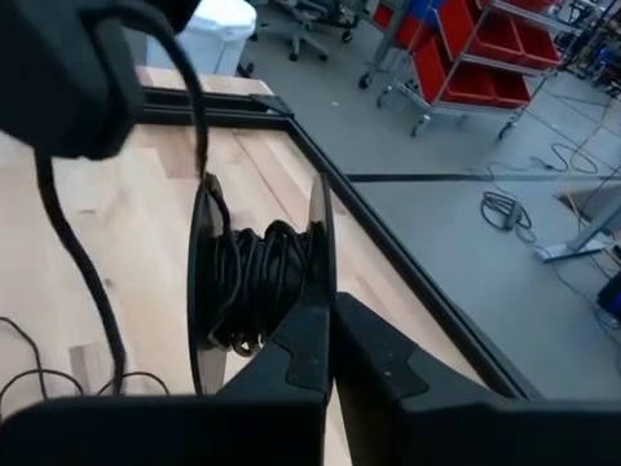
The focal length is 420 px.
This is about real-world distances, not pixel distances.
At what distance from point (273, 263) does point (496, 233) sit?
2453 millimetres

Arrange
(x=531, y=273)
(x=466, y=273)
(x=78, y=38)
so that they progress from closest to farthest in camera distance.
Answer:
(x=78, y=38), (x=466, y=273), (x=531, y=273)

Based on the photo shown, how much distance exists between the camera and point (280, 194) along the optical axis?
548mm

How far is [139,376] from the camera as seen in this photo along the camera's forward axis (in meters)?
0.307

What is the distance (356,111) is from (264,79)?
0.667 m

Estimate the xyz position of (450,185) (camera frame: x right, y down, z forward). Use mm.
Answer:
(852, -287, 2594)

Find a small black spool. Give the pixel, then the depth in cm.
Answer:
(260,280), 12.2 cm

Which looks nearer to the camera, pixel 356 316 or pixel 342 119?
pixel 356 316

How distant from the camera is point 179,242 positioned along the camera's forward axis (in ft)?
1.377

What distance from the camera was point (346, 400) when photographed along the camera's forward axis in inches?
3.35

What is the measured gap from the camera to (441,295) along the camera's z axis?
18.89 inches

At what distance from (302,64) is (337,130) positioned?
3.250 feet

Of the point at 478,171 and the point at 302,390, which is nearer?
the point at 302,390

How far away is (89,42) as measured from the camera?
50mm

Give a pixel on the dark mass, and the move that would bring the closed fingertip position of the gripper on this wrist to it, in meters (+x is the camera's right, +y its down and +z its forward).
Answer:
(29, 65), offset (-0.038, -0.039, -0.062)

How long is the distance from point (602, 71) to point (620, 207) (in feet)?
12.317

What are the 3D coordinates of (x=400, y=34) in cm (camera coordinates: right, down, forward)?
(66.5, -147.5, 313.9)

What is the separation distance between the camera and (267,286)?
12.1 centimetres

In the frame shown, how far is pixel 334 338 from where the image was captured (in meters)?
0.089
